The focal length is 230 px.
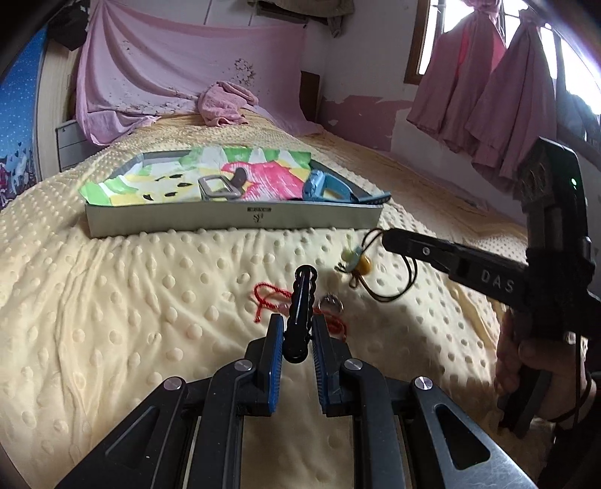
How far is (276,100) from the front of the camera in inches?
56.48

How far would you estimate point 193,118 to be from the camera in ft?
3.279

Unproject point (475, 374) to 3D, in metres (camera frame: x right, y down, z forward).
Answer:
(0.156, 0.097, 0.138)

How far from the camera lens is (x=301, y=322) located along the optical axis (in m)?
0.118

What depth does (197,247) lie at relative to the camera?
7.39 inches

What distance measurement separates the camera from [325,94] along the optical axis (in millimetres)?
1554

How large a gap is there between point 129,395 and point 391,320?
0.625 ft

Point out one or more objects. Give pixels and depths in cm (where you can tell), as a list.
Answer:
- black wavy hair clip (301, 301): 12.7 cm
- dark cord necklace (379, 278)
- amber bead (366, 261)
- cream dotted bedspread (132, 301): 13.3 cm
- blue watch (323, 186): 29.7 cm
- red cord bracelet (266, 294)

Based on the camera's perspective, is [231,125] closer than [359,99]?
Yes

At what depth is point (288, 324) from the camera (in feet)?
0.388

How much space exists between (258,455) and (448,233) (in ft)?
2.084

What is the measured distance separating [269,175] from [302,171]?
0.072 metres

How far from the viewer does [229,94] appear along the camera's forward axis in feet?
3.487

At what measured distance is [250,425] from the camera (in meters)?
0.097

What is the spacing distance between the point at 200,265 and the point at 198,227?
1.98 inches

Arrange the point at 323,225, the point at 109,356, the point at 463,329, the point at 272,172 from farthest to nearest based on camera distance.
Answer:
the point at 272,172 → the point at 323,225 → the point at 463,329 → the point at 109,356

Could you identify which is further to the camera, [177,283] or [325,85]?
[325,85]

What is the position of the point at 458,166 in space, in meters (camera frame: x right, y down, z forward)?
(0.760, -0.451, 0.824)
